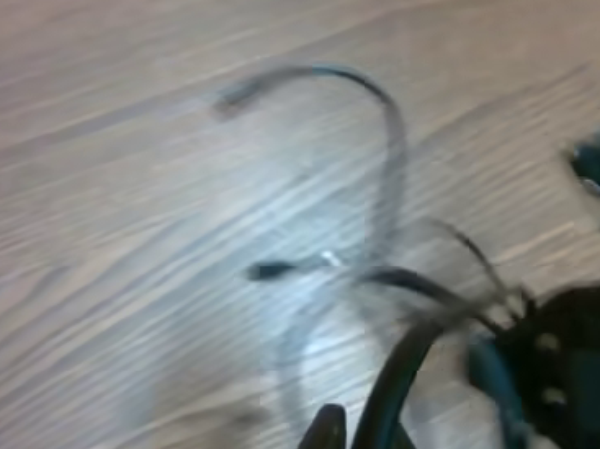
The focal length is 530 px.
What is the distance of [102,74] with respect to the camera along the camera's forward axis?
408 mm

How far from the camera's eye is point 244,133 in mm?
406

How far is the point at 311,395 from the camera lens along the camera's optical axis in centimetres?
36.5

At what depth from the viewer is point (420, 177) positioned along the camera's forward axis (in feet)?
1.344

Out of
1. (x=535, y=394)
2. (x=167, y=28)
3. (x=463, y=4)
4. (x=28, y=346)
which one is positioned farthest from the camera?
(x=463, y=4)

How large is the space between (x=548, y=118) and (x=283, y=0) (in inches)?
9.42

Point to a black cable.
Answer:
[389,381]

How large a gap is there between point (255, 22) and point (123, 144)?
0.458 feet

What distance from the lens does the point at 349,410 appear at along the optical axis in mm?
363

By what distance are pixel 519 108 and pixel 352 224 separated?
0.585 ft

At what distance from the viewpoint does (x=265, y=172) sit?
0.400 metres

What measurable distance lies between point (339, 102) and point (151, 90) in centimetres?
13.9

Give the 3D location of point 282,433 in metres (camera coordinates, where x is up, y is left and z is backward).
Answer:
(-0.142, 0.011, -0.358)

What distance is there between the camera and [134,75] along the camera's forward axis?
0.410 m

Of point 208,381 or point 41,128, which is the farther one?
point 41,128

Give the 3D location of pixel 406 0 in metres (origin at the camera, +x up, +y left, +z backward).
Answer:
(0.188, -0.090, -0.446)

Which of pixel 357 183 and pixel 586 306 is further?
pixel 357 183

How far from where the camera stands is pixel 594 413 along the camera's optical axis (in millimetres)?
167
